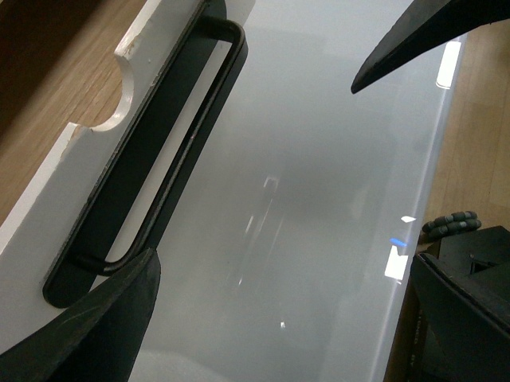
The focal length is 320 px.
The left/right displacement of the drawer located at (48,203) relative to the tool tip is ten centimetres to the left.
In the gripper's forward direction, the gap from the tips to the drawer located at (48,203) measures four centimetres.
